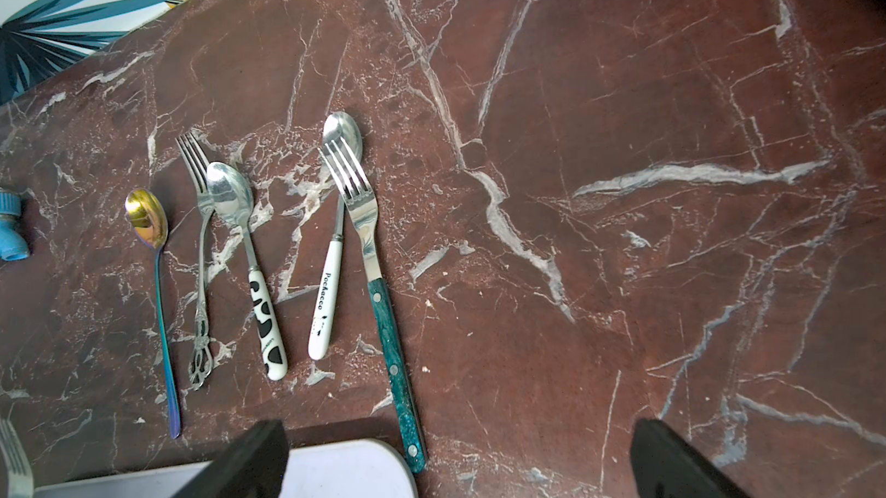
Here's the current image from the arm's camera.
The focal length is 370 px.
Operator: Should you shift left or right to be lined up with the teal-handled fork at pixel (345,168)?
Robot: left
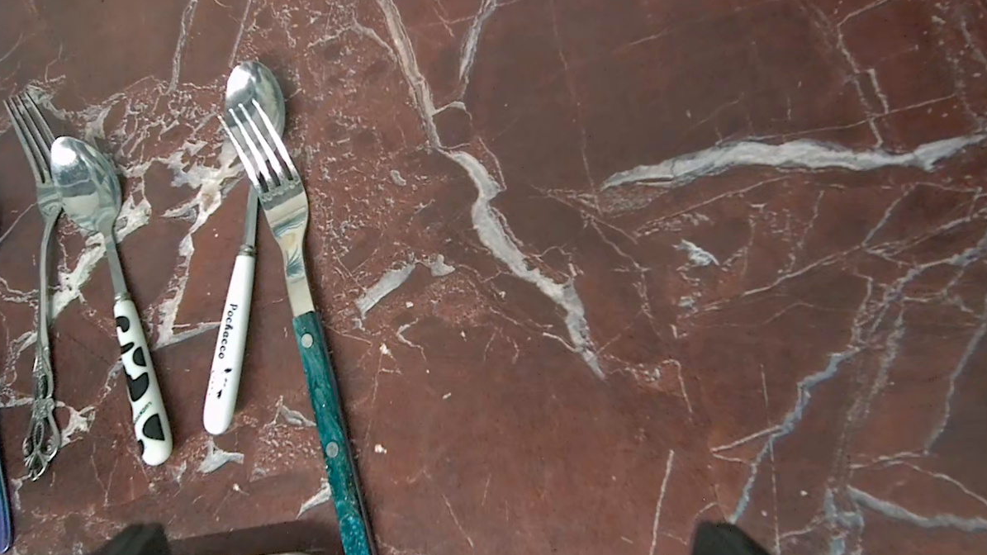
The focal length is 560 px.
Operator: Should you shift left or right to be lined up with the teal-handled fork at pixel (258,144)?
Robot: left
